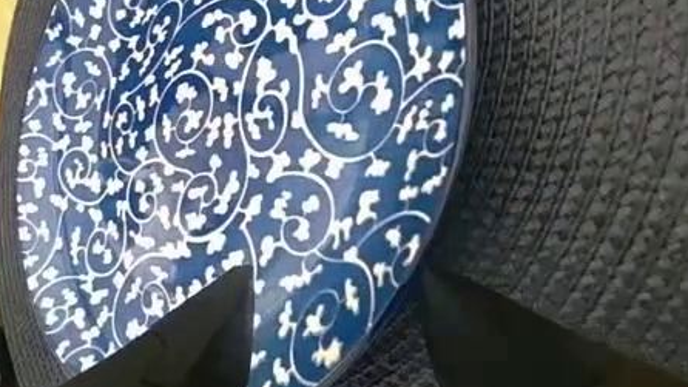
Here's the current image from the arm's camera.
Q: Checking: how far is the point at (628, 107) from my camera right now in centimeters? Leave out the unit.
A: 11.1
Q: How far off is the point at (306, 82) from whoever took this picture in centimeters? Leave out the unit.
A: 15.3
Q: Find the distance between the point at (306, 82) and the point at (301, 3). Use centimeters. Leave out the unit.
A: 2.7
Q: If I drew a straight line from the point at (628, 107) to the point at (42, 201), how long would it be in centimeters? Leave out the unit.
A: 23.6
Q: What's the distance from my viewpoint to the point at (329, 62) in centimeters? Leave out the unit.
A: 14.9
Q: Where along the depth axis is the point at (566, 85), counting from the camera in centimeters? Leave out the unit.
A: 11.8
